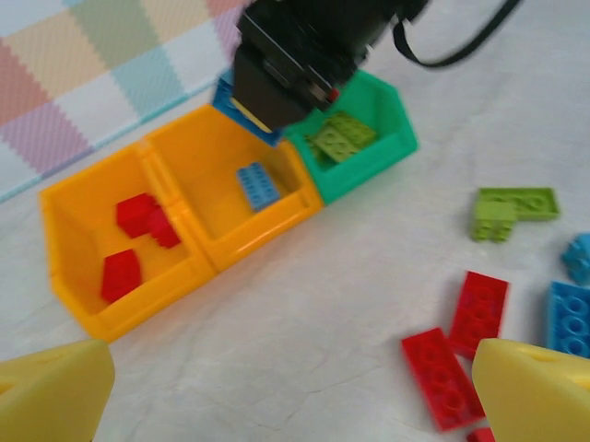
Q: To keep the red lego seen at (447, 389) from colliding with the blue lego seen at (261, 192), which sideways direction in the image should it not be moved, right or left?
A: Left.
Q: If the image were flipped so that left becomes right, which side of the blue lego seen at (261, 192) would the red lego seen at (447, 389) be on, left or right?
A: Left.
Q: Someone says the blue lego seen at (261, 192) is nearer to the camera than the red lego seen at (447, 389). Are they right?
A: No.
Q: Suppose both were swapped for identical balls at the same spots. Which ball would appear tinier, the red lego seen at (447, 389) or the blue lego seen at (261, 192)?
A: The blue lego.
